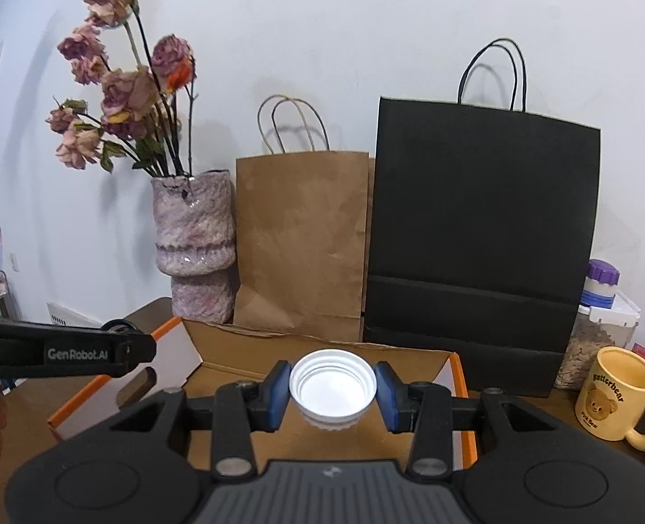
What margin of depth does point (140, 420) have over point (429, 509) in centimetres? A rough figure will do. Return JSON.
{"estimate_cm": 3}
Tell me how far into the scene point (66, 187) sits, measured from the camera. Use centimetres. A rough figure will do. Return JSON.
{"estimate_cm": 71}
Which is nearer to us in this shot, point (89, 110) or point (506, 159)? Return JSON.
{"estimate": "point (506, 159)"}
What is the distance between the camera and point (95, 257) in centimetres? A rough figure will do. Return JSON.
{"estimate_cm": 72}
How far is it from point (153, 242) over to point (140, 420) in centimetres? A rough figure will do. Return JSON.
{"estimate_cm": 64}
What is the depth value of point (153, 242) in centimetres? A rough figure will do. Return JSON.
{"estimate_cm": 63}
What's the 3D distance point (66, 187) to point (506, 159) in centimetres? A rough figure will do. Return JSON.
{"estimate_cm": 99}
